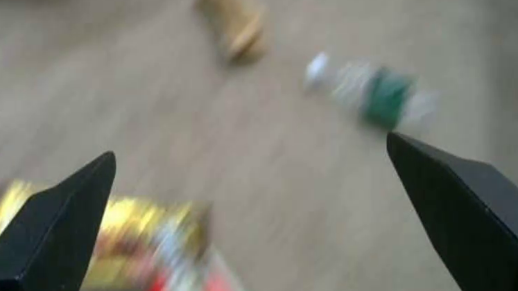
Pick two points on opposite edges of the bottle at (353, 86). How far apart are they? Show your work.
True size ≈ 20.0 cm
Endpoints: (307, 69), (430, 114)
Size in pixels = sqrt((430 - 307)^2 + (114 - 69)^2) = 131 px
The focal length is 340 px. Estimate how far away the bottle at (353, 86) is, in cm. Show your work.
Distance = focal length * true size / size in pixels = 340 * 20.0 / 131 = 51.9 cm
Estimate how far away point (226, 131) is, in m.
0.448
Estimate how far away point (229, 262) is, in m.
0.332
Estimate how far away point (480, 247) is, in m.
0.084
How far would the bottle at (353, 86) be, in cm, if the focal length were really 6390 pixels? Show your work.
Distance = focal length * true size / size in pixels = 6390 * 20.0 / 131 = 975.6 cm
